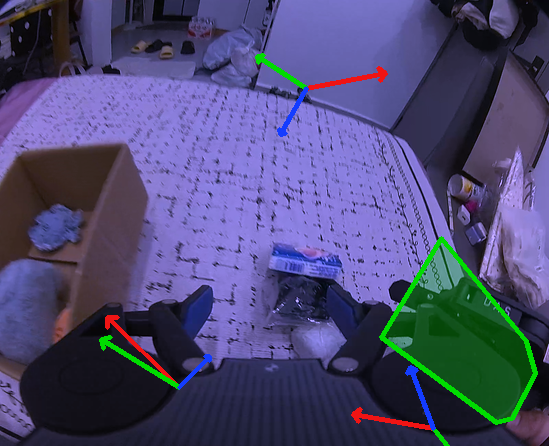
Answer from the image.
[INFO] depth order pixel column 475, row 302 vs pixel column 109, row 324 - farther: Pixel column 475, row 302.
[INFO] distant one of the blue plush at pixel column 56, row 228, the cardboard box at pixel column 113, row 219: The blue plush.
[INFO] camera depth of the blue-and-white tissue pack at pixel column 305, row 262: 25 centimetres.
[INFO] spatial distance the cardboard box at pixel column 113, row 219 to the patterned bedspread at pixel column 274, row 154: 28 centimetres.
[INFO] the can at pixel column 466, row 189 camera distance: 52 centimetres.
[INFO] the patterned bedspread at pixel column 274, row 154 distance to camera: 39 centimetres.
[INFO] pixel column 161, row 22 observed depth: 202 centimetres.
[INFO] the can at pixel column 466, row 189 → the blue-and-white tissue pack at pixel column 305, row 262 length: 57 centimetres.
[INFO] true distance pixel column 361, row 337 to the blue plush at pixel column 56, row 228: 29 centimetres.
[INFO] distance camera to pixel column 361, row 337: 7 centimetres.
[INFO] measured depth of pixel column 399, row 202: 41 centimetres.
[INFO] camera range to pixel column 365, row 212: 37 centimetres.
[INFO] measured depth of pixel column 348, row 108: 140 centimetres.
